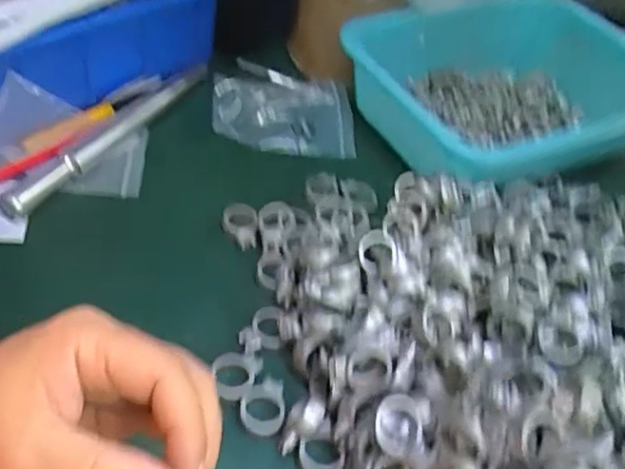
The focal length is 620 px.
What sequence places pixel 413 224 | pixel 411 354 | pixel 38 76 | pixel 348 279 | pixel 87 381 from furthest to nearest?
pixel 38 76 > pixel 413 224 > pixel 348 279 > pixel 411 354 > pixel 87 381

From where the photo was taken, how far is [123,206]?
465 millimetres

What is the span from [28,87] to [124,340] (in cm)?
33.3

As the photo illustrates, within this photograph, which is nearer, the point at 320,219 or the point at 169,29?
the point at 320,219

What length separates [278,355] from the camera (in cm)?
37.5

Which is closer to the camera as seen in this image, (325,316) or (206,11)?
(325,316)

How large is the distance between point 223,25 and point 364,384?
1.375 feet

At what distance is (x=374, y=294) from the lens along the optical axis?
0.395 m

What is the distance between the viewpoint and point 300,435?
0.335 m

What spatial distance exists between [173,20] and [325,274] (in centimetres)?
28.5

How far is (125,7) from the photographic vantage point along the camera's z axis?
501 millimetres

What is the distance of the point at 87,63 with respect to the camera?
0.516 meters

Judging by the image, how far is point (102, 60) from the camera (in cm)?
52.3

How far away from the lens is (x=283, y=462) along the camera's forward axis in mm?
333

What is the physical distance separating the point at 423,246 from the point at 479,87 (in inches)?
8.30

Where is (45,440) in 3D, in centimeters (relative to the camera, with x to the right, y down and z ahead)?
(-8.7, 6.7, 19.6)

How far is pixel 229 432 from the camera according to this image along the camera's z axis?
342mm

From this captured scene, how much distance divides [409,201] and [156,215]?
0.633 ft

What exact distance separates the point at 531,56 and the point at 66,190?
1.505 feet

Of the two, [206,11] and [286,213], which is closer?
[286,213]

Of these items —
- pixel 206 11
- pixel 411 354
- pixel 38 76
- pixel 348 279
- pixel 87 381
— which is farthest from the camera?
pixel 206 11

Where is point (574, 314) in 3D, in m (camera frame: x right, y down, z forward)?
(0.159, 0.049, 0.395)

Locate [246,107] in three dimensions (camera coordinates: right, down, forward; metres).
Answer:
(-0.058, -0.111, 0.546)
